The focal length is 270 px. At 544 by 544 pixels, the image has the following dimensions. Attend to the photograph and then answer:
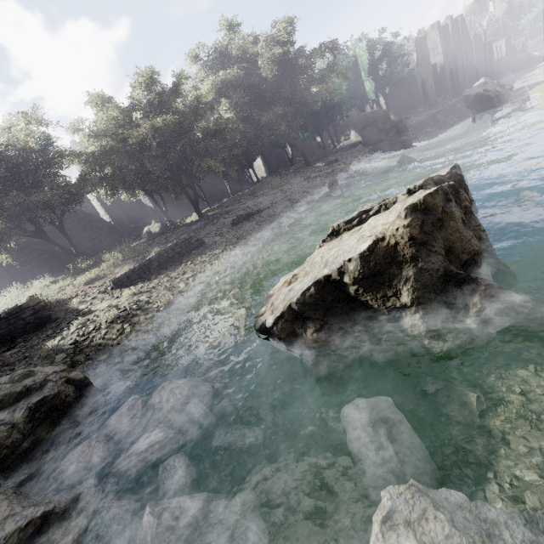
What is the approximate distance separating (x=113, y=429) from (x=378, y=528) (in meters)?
4.04

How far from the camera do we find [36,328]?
8227 mm

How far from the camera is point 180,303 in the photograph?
7.93 meters

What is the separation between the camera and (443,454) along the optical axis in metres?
3.17

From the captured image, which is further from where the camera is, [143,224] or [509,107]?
[143,224]

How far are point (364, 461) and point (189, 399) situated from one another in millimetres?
2678

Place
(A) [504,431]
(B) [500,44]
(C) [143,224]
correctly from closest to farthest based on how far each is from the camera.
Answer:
1. (A) [504,431]
2. (C) [143,224]
3. (B) [500,44]

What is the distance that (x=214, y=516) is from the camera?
10.0 feet

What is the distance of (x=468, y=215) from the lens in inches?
160

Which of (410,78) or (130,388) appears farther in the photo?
(410,78)

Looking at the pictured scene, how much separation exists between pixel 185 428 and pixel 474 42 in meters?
83.2

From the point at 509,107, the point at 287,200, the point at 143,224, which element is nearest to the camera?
the point at 287,200

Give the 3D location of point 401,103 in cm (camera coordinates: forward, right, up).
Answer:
(4866, 2319, 3018)

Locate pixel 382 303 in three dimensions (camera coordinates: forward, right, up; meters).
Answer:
(3.67, 1.50, -0.43)

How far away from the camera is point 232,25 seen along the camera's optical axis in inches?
837

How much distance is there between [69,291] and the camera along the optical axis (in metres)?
10.6

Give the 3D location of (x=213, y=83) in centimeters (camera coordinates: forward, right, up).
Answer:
(2033, -435, 1407)

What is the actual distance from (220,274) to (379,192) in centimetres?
892

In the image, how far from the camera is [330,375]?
165 inches

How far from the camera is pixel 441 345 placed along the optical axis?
3.73 metres

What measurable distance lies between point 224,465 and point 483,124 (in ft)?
79.4

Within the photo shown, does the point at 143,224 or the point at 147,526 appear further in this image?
the point at 143,224

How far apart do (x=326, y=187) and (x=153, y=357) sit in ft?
44.4
